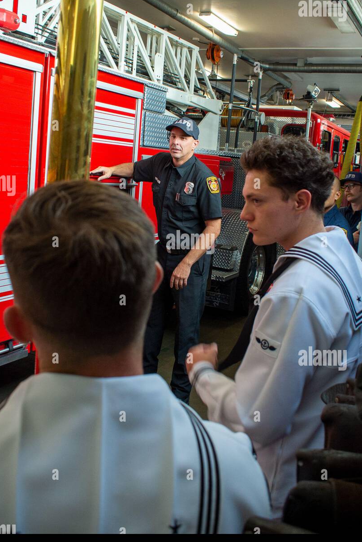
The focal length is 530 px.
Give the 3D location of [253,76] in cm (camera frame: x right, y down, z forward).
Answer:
(261, -702, 1901)

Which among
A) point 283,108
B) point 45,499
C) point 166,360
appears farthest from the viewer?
point 283,108

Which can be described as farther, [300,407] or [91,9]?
[300,407]

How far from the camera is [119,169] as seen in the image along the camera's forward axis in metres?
4.58

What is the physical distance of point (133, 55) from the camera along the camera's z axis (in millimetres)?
5372

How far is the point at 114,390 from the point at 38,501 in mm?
180

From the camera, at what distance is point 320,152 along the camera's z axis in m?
1.83

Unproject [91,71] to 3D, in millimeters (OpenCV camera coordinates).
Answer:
(-143, -318, 846)

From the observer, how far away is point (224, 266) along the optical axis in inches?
249

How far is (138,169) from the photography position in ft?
14.9

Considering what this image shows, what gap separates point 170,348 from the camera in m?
5.29

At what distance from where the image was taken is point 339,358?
5.00ft

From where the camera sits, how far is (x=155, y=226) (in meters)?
5.30

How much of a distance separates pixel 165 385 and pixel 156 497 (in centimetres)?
16

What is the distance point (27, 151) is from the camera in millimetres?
3809

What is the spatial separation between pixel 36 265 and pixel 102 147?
3.96 metres

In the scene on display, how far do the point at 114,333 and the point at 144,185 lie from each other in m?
4.38

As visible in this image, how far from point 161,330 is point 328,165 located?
2403 millimetres

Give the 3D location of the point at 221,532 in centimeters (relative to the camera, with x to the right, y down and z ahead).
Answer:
(6, 40, 82)

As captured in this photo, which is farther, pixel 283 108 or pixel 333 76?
pixel 333 76

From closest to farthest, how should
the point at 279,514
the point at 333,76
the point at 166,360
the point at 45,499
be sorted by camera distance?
the point at 45,499, the point at 279,514, the point at 166,360, the point at 333,76

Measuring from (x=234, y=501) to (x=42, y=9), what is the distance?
14.0 ft

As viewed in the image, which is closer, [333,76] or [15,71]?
[15,71]
